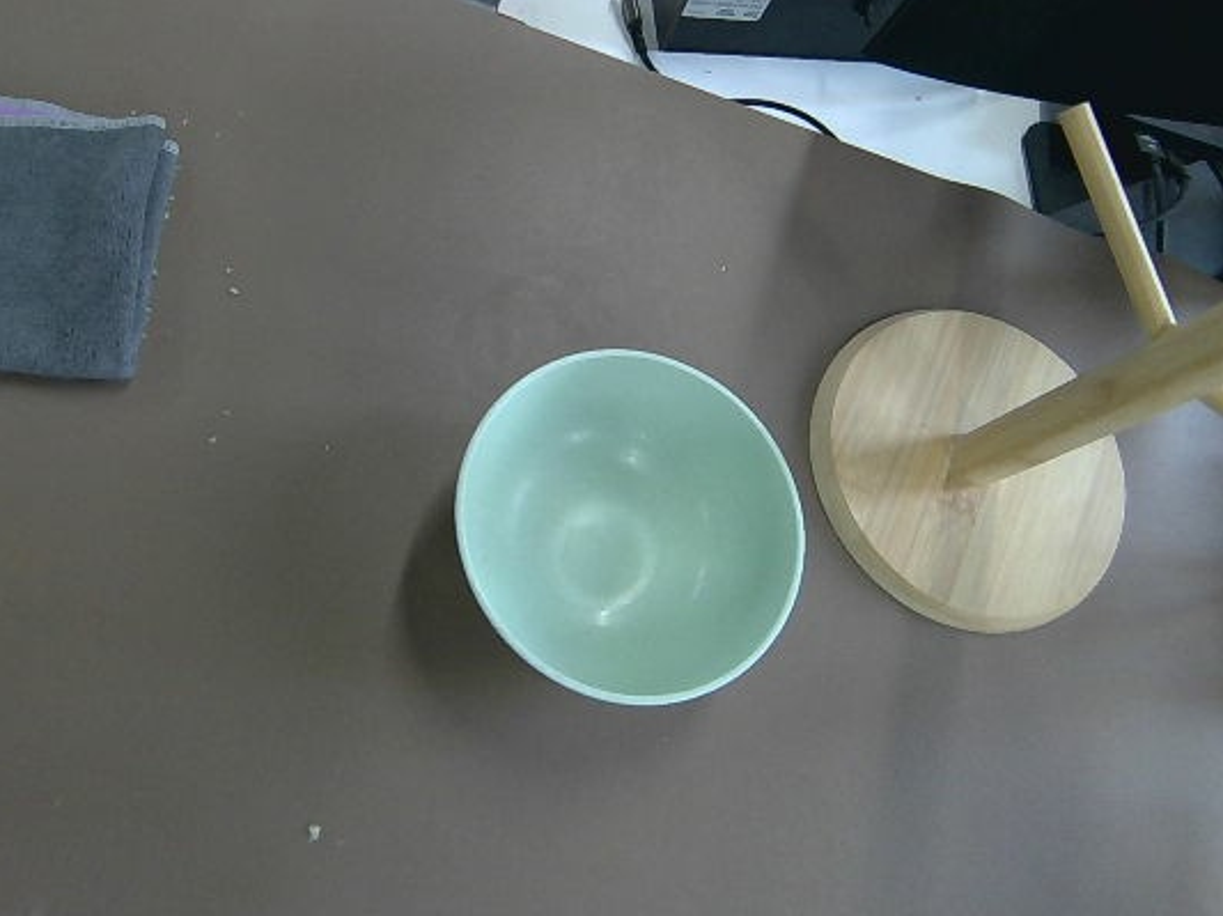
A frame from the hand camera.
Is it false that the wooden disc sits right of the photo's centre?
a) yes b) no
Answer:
b) no
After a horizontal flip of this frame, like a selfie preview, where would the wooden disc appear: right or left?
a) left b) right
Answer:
a) left
